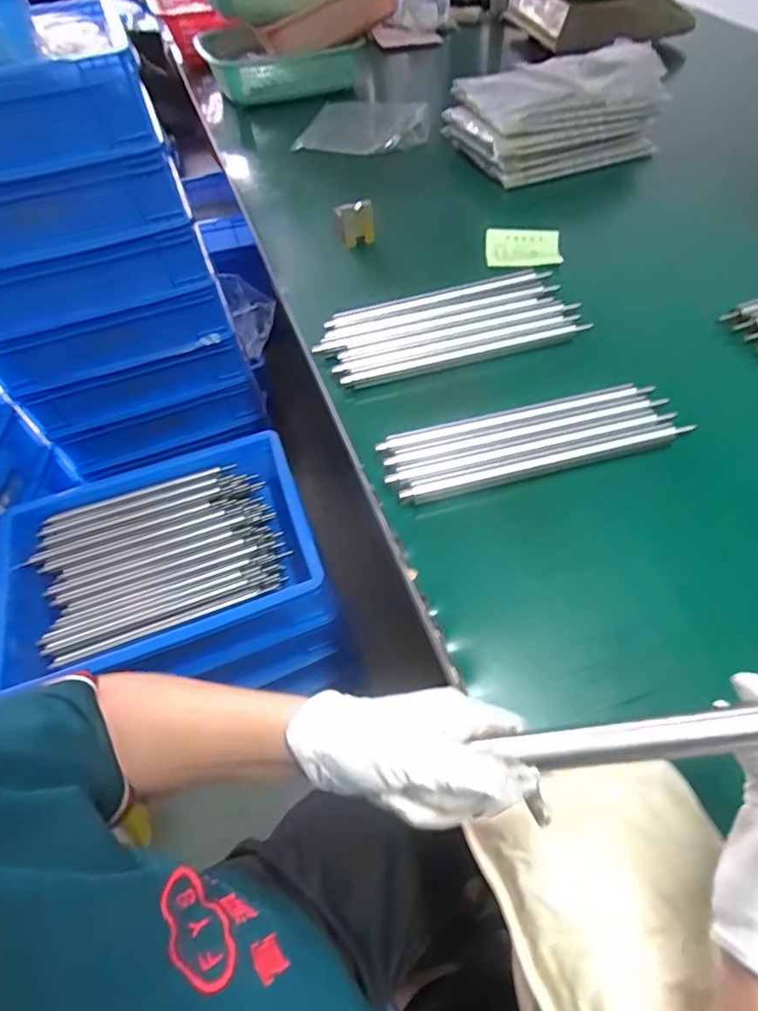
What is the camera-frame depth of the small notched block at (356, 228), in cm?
71.1
